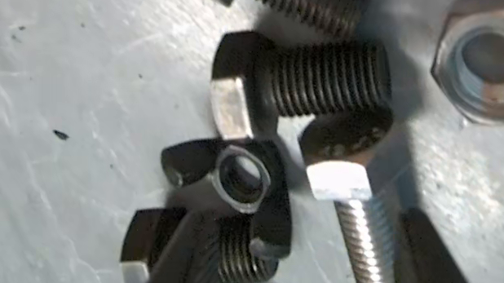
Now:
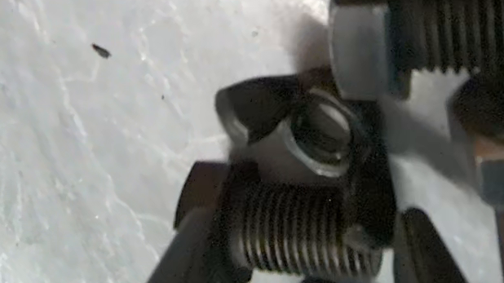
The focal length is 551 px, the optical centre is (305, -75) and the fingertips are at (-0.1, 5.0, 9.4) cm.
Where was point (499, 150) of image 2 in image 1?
[318, 162]
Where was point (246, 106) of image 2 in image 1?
[187, 160]
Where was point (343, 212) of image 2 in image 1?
[249, 231]
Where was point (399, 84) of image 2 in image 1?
[261, 128]
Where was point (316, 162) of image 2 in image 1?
[238, 203]
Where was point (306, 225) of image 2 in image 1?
[220, 244]
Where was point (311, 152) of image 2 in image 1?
[235, 196]
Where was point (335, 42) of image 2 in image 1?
[216, 105]
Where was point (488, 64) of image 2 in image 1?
[319, 107]
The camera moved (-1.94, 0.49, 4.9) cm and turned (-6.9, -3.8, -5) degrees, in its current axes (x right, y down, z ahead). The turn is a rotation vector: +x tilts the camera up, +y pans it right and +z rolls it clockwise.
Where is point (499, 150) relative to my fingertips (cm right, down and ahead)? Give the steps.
Same point in image 1: (318, 162)
Lens distortion: small
With the camera's turn undone = (318, 162) rotated by (6.9, 3.8, 5) degrees = (336, 89)
Parallax in x = 336 - 499 = -163 px
Pixels from centre = 336 - 305 = 31 px
Depth = (focal length * move right - pixels from centre * move ahead) / parallax = (551 * (-1.94) - 31 * 4.9) / (-163) = (-1068.94 - 151.9) / (-163) = -1220.84 / (-163) = 7.5 cm
Right of the camera ≈ 2.6 cm
Down from the camera ≈ 2.9 cm
Offset = (right, down, depth) - fingertips = (2.6, 2.9, 7.5) - (-0.1, 5.0, 9.4) = (2.7, -2.1, -1.9) cm
Is that point where the fingertips would close? no
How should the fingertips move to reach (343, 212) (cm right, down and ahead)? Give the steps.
Same point in image 1: (249, 231)
Lens distortion: small
With the camera's turn undone = (249, 231) rotated by (6.9, 3.8, 5) degrees = (266, 144)
Parallax in x = 266 - 343 = -77 px
Pixels from centre = 266 - 305 = -39 px
Depth = (focal length * move right - pixels from centre * move ahead) / parallax = (551 * (-1.94) - (-39) * 4.9) / (-77) = (-1068.94 - (-191.1)) / (-77) = -877.84 / (-77) = 11.4 cm
Right of the camera ≈ 0.8 cm
Down from the camera ≈ 5.6 cm
Offset = (right, down, depth) - fingertips = (0.8, 5.6, 11.4) - (-0.1, 5.0, 9.4) = (0.9, 0.6, 2.0) cm
Is that point where the fingertips would close? no
